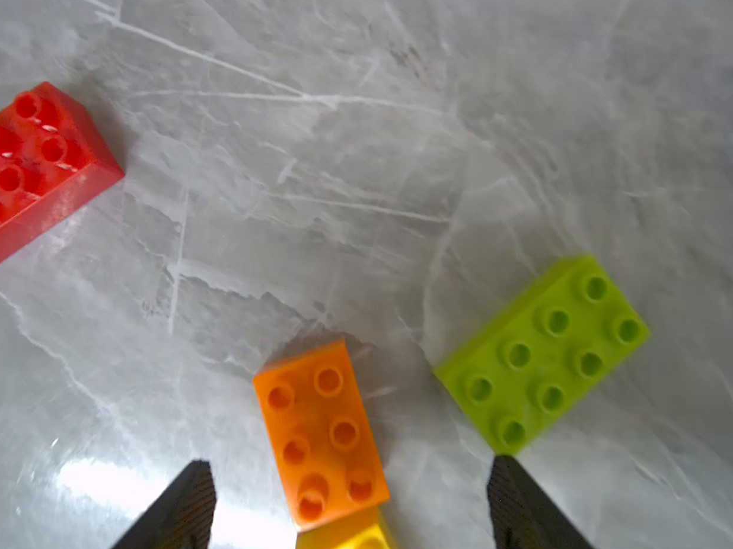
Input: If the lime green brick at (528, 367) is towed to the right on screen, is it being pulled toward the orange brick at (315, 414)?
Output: no
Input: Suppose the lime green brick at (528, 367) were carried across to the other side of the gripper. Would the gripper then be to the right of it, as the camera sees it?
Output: yes
